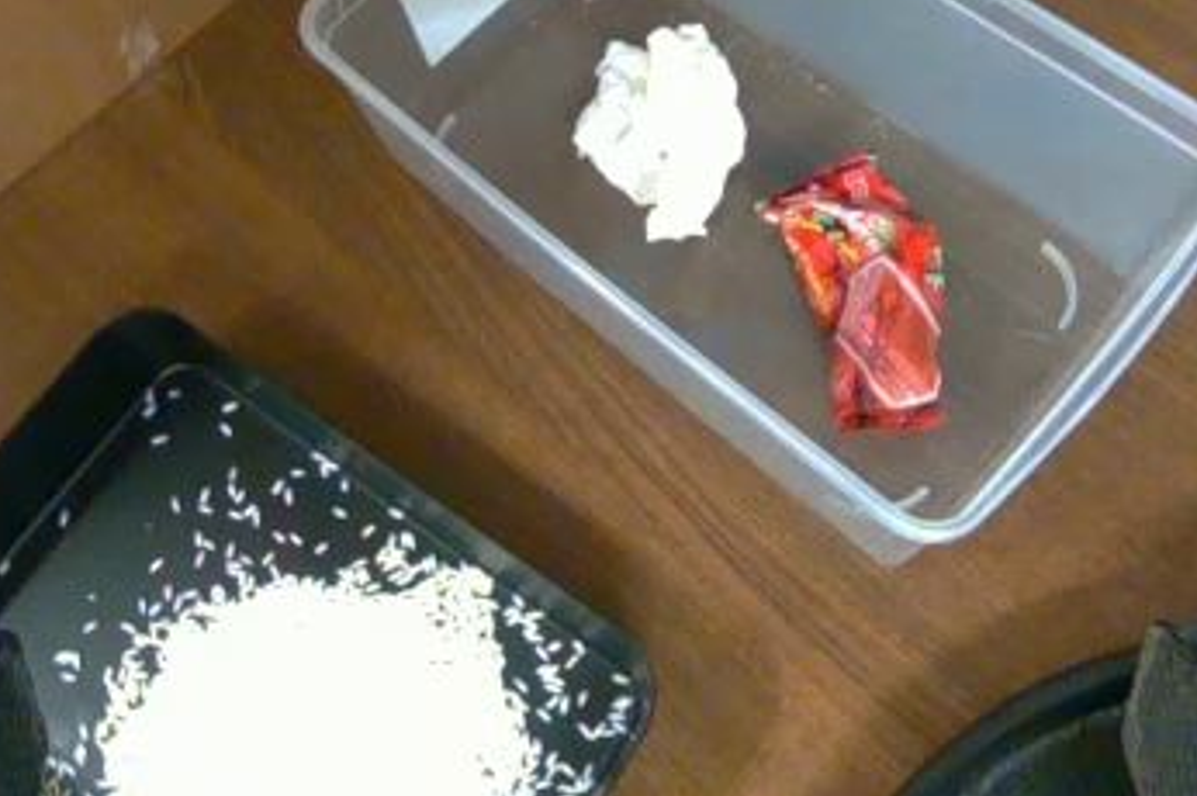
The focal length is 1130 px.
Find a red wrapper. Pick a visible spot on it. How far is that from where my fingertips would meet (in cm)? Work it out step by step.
Where the fingertips would meet: pixel (588, 687), depth ~ 9.5 cm
Red wrapper: pixel (863, 247), depth ~ 44.9 cm
Forward = object depth - fingertip depth = 44.9 - 9.5 = 35.4 cm
Right of the fingertips ~ 10.6 cm
Down from the fingertips ~ -5.1 cm
Total distance = sqrt(forward**2 + right**2 + down**2) = sqrt(35.4**2 + 10.6**2 + (-5.1)**2) = 37.3 cm
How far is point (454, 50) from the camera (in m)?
0.53
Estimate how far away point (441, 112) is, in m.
0.53
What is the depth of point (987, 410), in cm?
44.8
